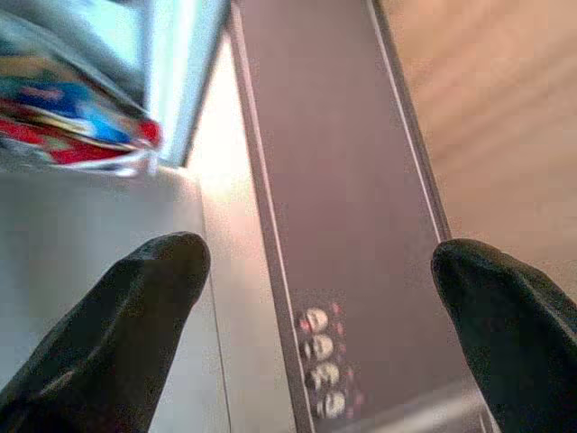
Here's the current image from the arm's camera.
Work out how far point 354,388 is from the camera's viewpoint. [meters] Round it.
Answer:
That's 0.76 meters.
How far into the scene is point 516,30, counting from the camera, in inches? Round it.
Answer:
Approximately 32 inches.
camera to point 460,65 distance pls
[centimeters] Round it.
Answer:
Close to 91 centimeters.
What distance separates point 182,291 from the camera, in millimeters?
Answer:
Roughly 85 millimeters.
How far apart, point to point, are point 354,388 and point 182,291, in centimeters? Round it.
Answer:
I get 78 centimeters.
